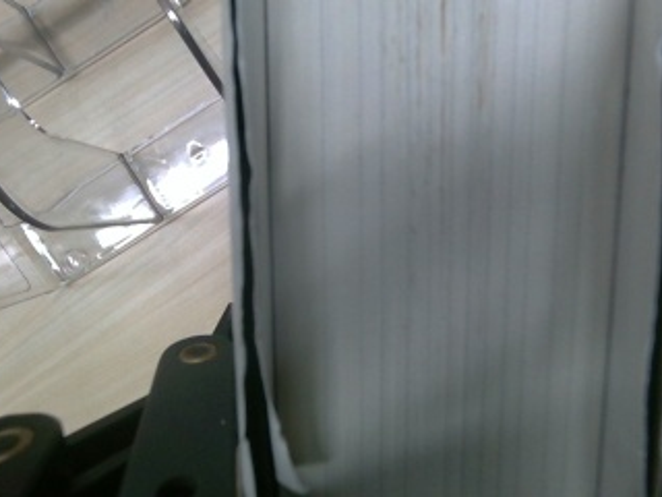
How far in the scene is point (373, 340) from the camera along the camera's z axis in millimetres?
60

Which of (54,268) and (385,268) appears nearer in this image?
(385,268)

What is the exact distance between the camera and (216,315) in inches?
11.01

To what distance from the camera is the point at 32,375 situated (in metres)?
0.28

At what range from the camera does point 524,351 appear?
0.06m

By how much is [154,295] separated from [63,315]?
0.185 feet

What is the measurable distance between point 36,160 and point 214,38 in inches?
4.97

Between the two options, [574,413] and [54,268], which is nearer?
[574,413]

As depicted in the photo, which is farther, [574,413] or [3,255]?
[3,255]

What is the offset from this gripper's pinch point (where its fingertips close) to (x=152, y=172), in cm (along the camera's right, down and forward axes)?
(-11.8, -5.2, 15.5)

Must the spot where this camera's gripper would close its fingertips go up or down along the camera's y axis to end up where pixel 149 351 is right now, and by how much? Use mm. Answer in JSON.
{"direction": "down", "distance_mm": 56}

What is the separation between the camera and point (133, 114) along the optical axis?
265 millimetres

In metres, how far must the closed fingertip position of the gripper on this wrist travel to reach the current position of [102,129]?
0.22

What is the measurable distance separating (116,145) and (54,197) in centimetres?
4.8

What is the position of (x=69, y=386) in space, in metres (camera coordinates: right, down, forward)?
(-0.163, 0.086, 0.281)

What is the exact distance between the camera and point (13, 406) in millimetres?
282

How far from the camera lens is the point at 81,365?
280mm

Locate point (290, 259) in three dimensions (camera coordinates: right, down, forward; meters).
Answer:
(-0.005, 0.002, 0.060)

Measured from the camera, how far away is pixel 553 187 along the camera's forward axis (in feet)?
0.18

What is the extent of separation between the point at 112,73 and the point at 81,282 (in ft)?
0.41

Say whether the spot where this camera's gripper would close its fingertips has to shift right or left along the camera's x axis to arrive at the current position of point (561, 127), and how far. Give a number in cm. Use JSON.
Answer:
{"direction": "right", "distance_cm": 1.7}

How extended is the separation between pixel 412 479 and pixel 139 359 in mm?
257

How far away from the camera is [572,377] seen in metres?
0.06

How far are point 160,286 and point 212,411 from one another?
22.9 centimetres

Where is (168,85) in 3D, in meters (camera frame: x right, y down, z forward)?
(-0.094, -0.095, 0.263)
